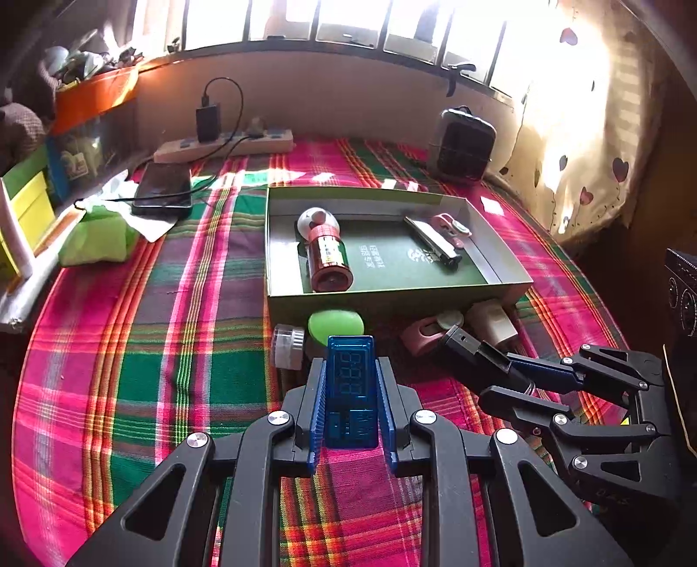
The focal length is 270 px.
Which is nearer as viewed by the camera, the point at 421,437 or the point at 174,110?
the point at 421,437

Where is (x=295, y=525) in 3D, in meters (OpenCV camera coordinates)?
(-0.028, 0.123, 0.103)

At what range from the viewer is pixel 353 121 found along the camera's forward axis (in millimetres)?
494

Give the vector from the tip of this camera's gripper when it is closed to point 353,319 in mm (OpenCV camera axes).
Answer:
(3, -21, 32)

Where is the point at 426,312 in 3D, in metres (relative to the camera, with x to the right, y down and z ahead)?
(0.062, 0.012, 0.206)

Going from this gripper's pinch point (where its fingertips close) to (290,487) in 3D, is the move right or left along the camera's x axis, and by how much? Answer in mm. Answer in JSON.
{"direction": "left", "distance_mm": 31}

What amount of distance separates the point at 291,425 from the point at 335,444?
0.038 m

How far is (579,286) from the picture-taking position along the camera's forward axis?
0.302 m

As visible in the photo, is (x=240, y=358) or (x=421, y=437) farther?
(x=240, y=358)

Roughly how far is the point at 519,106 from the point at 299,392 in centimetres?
80.1

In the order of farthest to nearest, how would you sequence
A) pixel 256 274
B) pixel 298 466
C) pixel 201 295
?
1. pixel 256 274
2. pixel 201 295
3. pixel 298 466

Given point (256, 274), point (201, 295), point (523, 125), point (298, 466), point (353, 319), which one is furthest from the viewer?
point (523, 125)

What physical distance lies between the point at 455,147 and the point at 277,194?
0.325 m

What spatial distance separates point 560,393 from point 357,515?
140mm

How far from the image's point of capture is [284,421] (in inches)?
3.02

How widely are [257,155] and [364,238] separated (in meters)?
0.273

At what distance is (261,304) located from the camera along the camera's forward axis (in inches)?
7.73

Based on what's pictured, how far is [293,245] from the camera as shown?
24.2cm

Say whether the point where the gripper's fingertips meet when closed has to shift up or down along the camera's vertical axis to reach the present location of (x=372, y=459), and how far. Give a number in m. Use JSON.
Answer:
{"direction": "down", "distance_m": 0.061}

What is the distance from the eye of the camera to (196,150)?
1.148ft

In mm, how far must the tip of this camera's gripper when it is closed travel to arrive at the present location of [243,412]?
73

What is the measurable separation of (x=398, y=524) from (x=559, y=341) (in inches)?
9.48

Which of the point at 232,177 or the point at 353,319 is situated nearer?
the point at 353,319

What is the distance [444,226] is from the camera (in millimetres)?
285

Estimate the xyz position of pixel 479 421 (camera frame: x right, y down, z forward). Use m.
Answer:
(0.093, 0.088, 0.158)

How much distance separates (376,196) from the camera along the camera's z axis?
280 millimetres

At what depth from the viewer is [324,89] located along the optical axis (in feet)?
1.410
